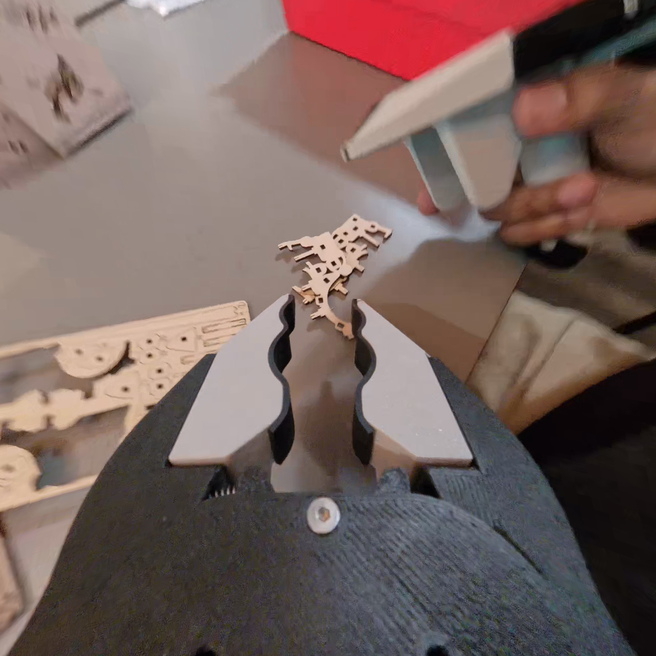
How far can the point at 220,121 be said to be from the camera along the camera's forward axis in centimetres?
26.7

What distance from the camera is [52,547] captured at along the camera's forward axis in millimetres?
139

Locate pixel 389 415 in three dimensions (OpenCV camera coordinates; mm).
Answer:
(16, 23, 73)

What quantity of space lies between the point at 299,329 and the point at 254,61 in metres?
0.33

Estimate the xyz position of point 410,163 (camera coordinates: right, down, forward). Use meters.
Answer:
(0.071, -0.143, 0.239)

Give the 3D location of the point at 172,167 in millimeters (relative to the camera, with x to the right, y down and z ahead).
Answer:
(-139, -143, 245)

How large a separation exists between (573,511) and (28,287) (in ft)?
1.25

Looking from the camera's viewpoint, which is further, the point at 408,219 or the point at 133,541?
the point at 408,219

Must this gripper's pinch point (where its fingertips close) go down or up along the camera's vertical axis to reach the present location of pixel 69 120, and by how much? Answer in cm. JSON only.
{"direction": "up", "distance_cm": 17.0}

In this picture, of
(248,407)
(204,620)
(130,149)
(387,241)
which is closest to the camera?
(204,620)

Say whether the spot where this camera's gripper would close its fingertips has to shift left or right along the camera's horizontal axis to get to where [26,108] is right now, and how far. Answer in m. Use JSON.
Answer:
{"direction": "left", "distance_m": 0.248}

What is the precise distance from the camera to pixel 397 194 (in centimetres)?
22.6

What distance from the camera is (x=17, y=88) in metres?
0.22

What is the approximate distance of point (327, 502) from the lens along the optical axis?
0.05 metres

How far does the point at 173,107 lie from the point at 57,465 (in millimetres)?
322

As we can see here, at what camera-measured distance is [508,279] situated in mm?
194

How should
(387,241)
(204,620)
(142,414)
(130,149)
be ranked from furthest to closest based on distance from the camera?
(130,149), (387,241), (142,414), (204,620)

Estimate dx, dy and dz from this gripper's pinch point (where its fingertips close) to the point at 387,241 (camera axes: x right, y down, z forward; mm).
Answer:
(46, -52, 57)

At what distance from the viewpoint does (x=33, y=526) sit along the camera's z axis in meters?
0.14

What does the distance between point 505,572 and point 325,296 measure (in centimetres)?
16.0

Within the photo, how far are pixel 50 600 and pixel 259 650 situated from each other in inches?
1.39

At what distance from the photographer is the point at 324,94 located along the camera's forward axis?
27.8 cm

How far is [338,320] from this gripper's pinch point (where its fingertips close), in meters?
0.03

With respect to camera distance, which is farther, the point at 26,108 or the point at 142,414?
the point at 26,108

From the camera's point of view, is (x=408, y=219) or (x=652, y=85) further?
(x=408, y=219)

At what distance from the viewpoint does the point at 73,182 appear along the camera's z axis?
0.24 meters

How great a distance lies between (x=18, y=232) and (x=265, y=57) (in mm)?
299
